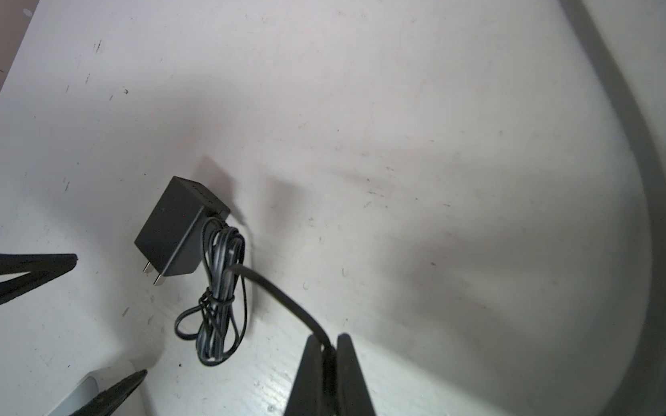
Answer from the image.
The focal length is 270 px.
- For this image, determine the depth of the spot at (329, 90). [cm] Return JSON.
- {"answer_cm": 16.8}
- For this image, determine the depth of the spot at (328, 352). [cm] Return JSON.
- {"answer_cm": 9.3}
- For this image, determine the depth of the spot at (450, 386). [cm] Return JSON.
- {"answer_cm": 12.2}
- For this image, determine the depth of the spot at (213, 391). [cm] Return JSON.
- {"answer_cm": 16.6}
